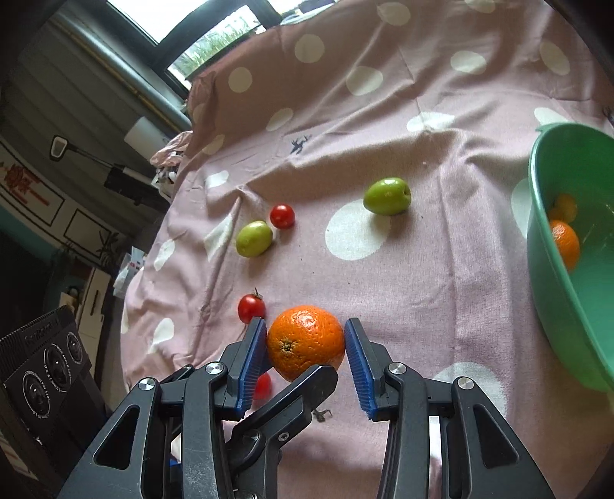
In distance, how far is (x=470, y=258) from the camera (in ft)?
0.447

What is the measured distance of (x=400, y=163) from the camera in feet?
0.699

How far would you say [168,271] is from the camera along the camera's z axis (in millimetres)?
368

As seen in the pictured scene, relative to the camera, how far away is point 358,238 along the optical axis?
0.720ft

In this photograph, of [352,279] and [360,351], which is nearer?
[360,351]

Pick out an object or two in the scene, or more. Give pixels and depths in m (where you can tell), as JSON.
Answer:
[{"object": "green bowl", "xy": [552, 276]}, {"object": "orange", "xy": [306, 341], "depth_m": 0.105}, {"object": "pink polka-dot cloth", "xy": [441, 292], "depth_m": 0.150}]

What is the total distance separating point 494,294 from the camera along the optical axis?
0.111m

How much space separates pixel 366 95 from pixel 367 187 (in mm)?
212

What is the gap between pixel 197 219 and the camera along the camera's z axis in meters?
0.396

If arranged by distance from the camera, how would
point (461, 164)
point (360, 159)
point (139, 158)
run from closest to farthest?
point (461, 164) → point (360, 159) → point (139, 158)

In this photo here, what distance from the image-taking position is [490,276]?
11.7 cm

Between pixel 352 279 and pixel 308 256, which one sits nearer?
pixel 352 279

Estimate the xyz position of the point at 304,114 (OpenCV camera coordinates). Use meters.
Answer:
(-0.003, -0.277, 0.377)

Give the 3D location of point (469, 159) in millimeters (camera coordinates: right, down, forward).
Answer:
(140, -89, 153)

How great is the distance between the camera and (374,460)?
0.101 meters

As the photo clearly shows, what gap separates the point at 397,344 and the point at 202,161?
0.585 m

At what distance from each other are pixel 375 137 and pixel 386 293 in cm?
18.6

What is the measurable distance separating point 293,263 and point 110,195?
2061mm
